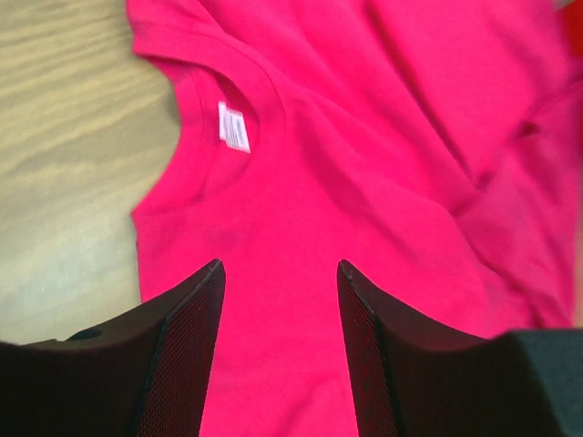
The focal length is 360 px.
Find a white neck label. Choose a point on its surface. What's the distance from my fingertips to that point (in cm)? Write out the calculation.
Where the fingertips would meet: at (278, 267), depth ≈ 14.9 cm
White neck label: at (231, 122), depth ≈ 26.6 cm
Ahead = object depth - fingertip depth = 26.6 - 14.9 = 11.7 cm
Right of the fingertips ≈ -4.0 cm
Down from the fingertips ≈ -9.4 cm
Total distance = sqrt(ahead^2 + right^2 + down^2) = sqrt(11.7^2 + (-4.0)^2 + (-9.4)^2) = 15.5 cm
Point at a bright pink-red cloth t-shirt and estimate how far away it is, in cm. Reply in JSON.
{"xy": [410, 127], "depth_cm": 32.2}
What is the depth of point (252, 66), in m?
0.260
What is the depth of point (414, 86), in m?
0.328
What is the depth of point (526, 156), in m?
0.369
